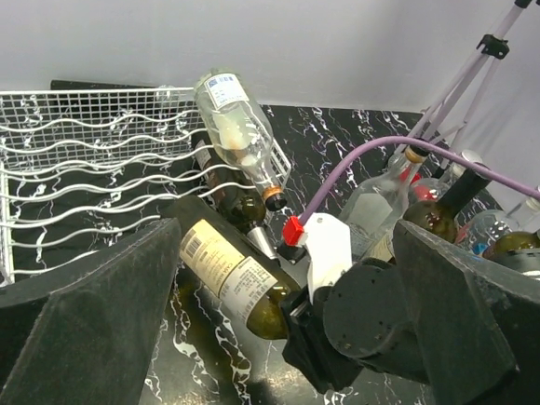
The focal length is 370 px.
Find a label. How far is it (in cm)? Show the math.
Pixel: (224, 87)
Edges: (209, 94), (240, 85)
Apparent span = √((240 − 209)² + (94 − 85)²) = 32 px
Physical span ≈ 4.9 cm
Distance from the camera = focal length × physical span / apparent span = 370 × 4.9 / 32 = 56.7 cm
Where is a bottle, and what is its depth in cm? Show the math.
Pixel: (249, 283)
Edges: (210, 289), (253, 246)
Apparent span = √((253 − 210)² + (289 − 246)²) = 61 px
Physical span ≈ 6.8 cm
Distance from the camera = focal length × physical span / apparent span = 370 × 6.8 / 61 = 41.2 cm
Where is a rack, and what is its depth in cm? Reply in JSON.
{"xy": [94, 160], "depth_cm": 62.3}
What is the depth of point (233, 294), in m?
0.395
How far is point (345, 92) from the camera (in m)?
0.964
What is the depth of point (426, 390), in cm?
52.4
